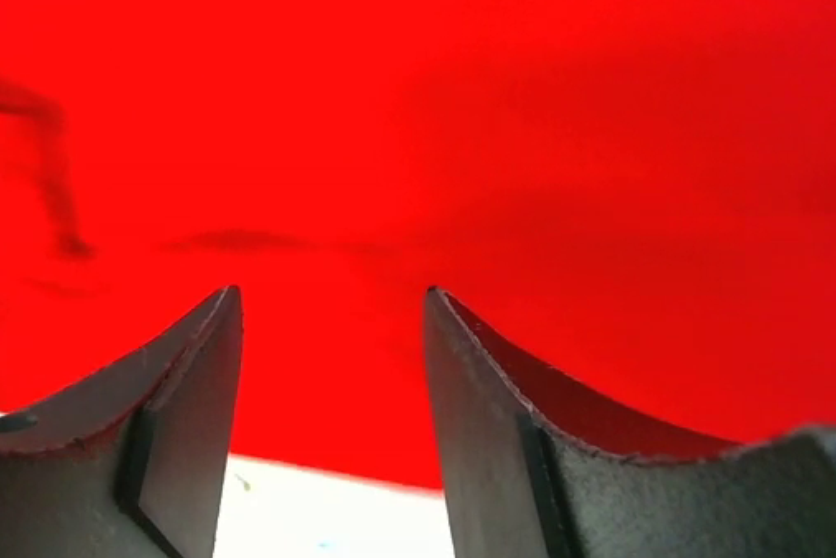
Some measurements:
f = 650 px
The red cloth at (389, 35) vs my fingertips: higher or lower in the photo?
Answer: higher
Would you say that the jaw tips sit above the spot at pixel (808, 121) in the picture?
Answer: no
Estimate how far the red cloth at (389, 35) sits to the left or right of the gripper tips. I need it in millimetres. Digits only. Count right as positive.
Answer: 21
